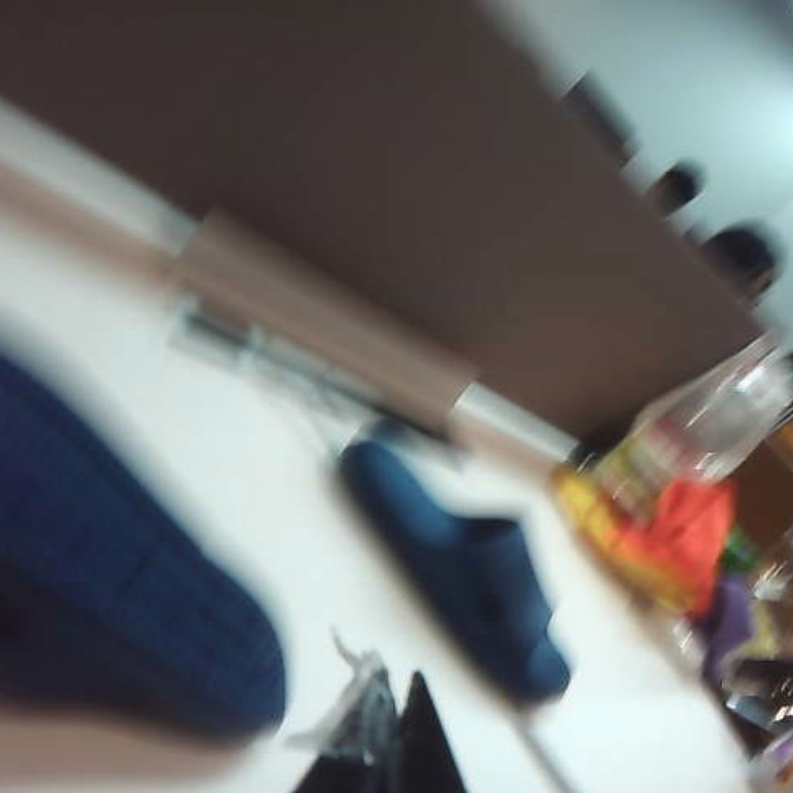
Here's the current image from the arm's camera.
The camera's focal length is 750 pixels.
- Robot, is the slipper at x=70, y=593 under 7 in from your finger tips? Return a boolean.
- false
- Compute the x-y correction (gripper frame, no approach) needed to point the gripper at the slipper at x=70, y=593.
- left 6.3 in, down 5.8 in
